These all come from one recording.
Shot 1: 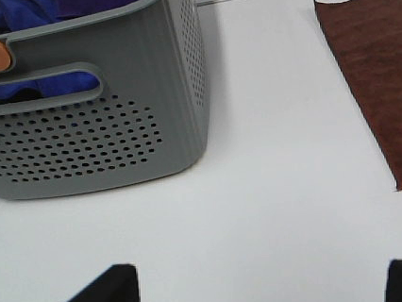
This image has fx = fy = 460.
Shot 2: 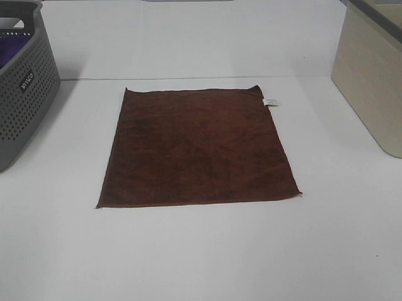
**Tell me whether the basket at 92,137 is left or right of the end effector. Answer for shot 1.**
left

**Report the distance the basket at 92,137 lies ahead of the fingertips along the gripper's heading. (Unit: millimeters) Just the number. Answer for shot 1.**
297

